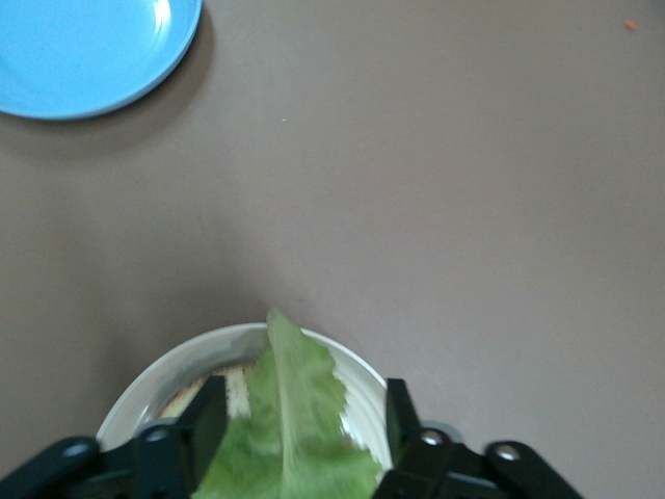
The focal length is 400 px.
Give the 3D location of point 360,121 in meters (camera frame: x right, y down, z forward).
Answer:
(0.020, -0.102, 0.314)

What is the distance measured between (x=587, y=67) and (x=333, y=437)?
35.8cm

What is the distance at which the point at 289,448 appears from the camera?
0.20 m

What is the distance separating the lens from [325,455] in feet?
0.66

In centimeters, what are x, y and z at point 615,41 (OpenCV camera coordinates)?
(24.4, -18.3, 34.7)

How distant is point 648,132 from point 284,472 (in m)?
0.37

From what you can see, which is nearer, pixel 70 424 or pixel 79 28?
pixel 70 424

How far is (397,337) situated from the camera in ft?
0.91

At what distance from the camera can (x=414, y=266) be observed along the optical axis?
28.9 cm

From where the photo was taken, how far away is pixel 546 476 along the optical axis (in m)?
0.10

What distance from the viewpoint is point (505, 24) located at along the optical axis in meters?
0.34

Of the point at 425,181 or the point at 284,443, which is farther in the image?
the point at 425,181

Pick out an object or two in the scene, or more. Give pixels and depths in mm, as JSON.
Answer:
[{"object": "bread slice", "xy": [237, 391], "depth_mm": 245}, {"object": "lettuce", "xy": [296, 417], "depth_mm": 203}]

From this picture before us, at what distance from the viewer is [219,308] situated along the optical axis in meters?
0.27

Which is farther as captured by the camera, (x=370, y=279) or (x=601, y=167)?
(x=601, y=167)

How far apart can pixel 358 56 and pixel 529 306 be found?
236 mm

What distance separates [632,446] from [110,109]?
1.418ft

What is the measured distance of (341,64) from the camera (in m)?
0.33
